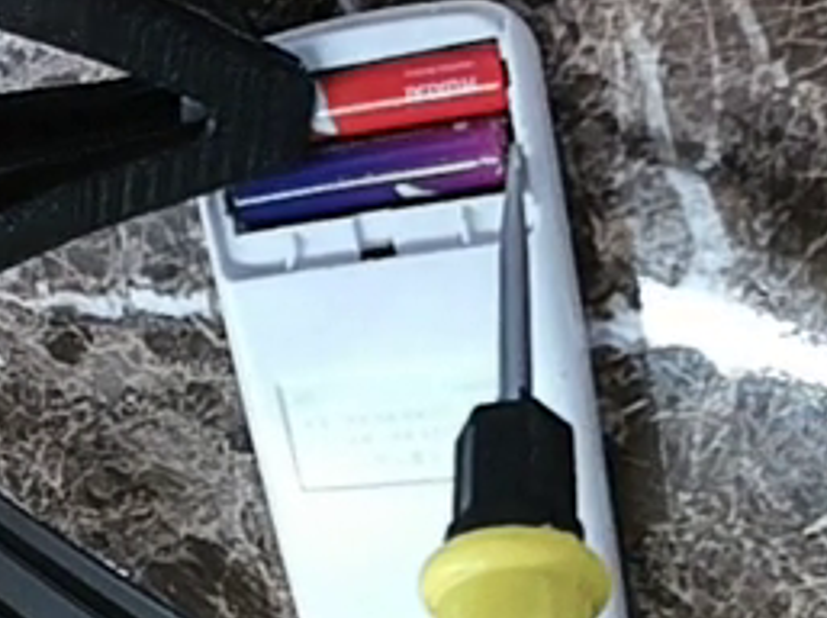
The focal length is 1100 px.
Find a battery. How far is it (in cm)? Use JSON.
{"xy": [429, 162], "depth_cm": 15.5}
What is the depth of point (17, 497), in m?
0.268
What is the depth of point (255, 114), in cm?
15.0
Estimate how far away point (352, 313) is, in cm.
16.1
